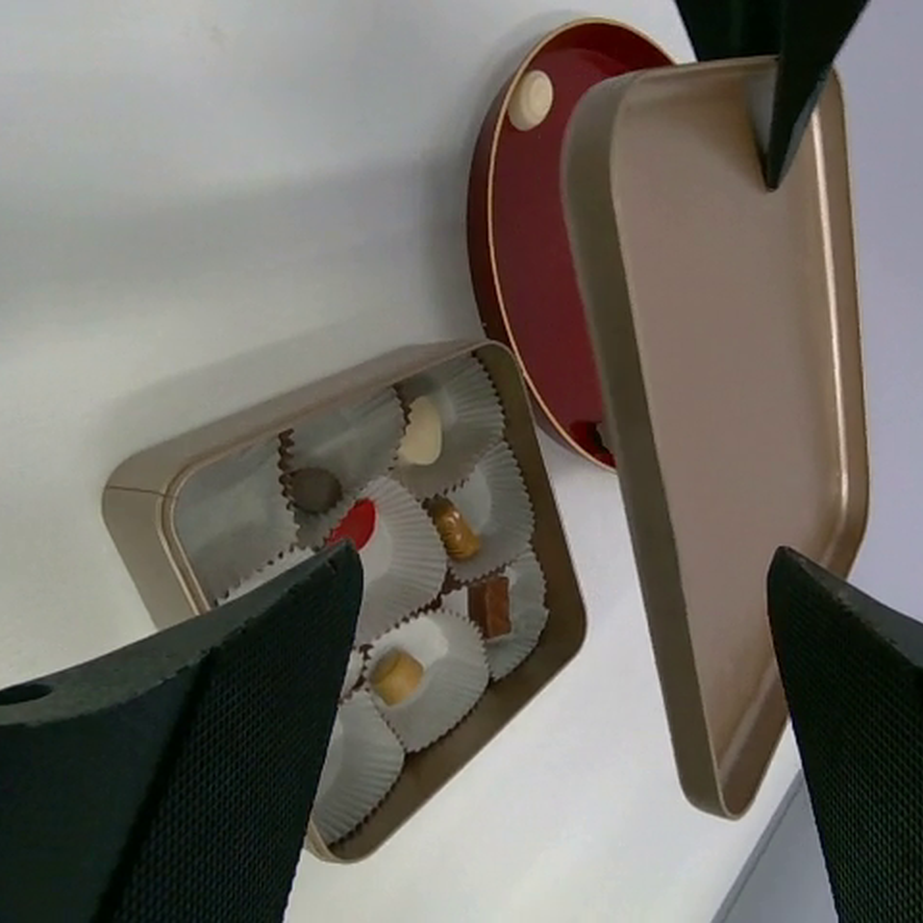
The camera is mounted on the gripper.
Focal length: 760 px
Q: How far off are the gripper fingertips from the open gold tin seen at (x=139, y=510)?
(1) 0.808 m (2) 0.188 m (3) 0.306 m (4) 0.497 m
A: 2
